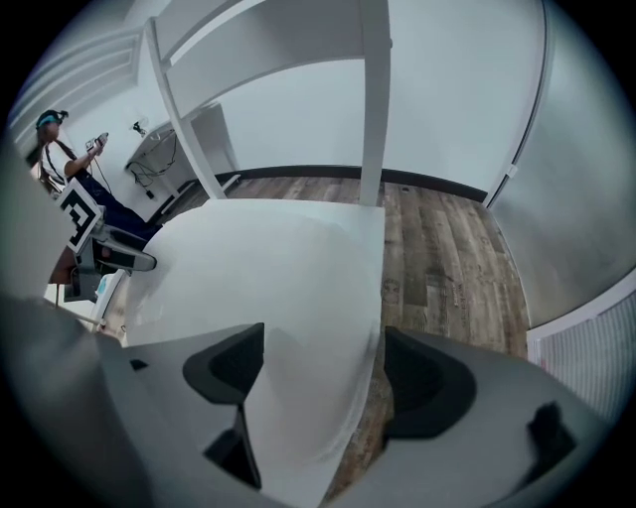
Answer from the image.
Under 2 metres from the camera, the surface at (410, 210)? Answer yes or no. Yes.
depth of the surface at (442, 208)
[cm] 76.4
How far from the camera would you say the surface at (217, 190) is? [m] 0.292
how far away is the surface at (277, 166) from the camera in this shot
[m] 1.168
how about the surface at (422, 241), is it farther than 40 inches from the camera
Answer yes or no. No.
